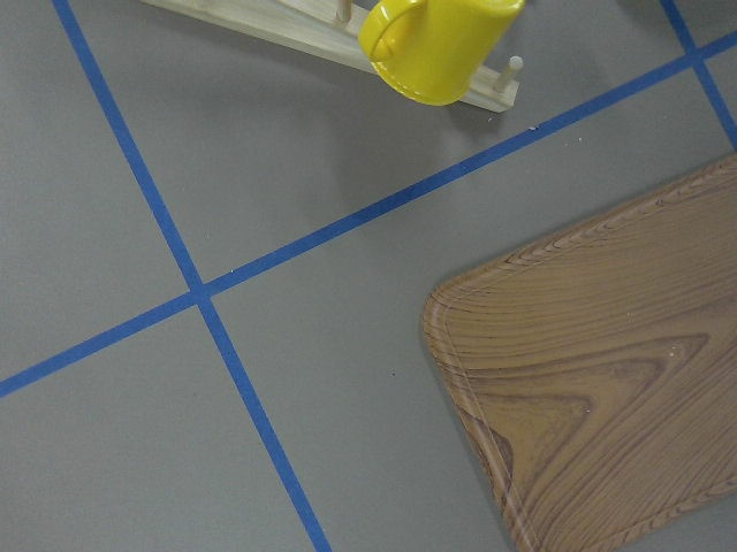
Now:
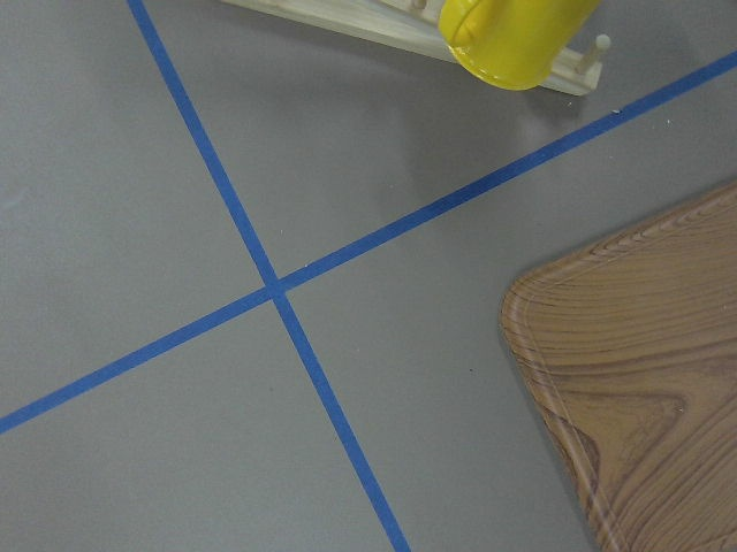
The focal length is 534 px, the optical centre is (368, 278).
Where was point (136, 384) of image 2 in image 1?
[53, 391]
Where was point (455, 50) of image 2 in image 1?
[376, 64]
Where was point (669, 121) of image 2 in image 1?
[580, 139]
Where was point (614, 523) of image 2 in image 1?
[526, 520]
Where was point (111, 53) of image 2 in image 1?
[31, 51]
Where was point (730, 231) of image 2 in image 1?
[633, 243]
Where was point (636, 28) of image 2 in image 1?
[551, 50]
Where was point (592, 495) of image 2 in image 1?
[506, 493]
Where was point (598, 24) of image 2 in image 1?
[515, 46]
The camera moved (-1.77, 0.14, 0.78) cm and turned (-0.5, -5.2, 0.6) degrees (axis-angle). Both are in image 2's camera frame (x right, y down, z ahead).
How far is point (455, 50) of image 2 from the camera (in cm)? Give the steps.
Match in image 1: (376, 64)
Lens distortion: small
Corrected for the turn = (376, 64) rotated by (0.5, 5.2, -0.6) degrees = (422, 57)
Parallax in x = 422 - 455 = -33 px
Pixels from centre = 422 - 368 = 54 px
Depth = (focal length * move right - pixels from centre * move ahead) / parallax = (534 * (-1.77) - 54 * 0.78) / (-33) = (-945.18 - 42.12) / (-33) = -987.3 / (-33) = 29.9 cm
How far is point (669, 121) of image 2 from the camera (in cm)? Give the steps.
Match in image 1: (580, 139)
Lens distortion: small
Corrected for the turn = (580, 139) rotated by (0.5, 5.2, -0.6) degrees = (637, 126)
Parallax in x = 637 - 669 = -32 px
Pixels from centre = 637 - 368 = 269 px
Depth = (focal length * move right - pixels from centre * move ahead) / parallax = (534 * (-1.77) - 269 * 0.78) / (-32) = (-945.18 - 209.82) / (-32) = -1155 / (-32) = 36.1 cm
